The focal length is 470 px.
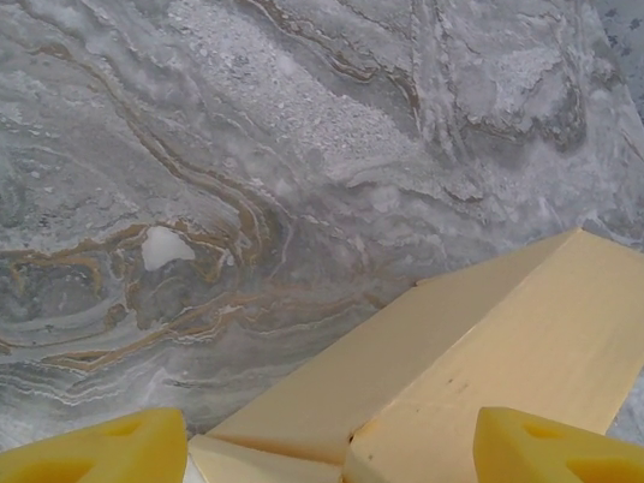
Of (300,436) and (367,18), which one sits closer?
(300,436)

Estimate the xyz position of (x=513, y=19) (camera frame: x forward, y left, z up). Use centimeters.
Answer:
(43.1, -17.4, 20.2)

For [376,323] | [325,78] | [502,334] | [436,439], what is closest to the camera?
[436,439]

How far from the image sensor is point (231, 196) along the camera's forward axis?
22.1cm

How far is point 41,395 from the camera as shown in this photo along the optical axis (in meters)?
0.159

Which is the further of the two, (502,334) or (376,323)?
(376,323)

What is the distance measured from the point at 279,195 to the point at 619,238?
36.5 cm

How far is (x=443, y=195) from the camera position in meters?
0.309

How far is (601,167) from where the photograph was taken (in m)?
0.456

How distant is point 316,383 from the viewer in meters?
0.165

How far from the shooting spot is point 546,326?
13.8cm

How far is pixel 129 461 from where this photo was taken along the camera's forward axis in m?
0.069

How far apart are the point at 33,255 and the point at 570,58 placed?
512 millimetres

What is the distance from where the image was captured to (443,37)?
358mm

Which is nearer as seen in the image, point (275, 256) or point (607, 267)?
point (607, 267)

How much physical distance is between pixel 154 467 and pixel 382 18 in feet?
1.036

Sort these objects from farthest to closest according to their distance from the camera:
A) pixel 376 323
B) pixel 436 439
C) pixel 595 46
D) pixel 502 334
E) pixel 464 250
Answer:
pixel 595 46 → pixel 464 250 → pixel 376 323 → pixel 502 334 → pixel 436 439

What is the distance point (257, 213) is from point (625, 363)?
158mm

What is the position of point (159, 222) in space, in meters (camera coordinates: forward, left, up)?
(0.198, 0.068, 0.008)

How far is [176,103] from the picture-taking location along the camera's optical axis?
0.714 ft

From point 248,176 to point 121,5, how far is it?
9.4 cm

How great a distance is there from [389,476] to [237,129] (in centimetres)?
18.2

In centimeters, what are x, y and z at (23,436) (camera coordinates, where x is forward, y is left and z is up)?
(15.3, 9.9, -6.5)
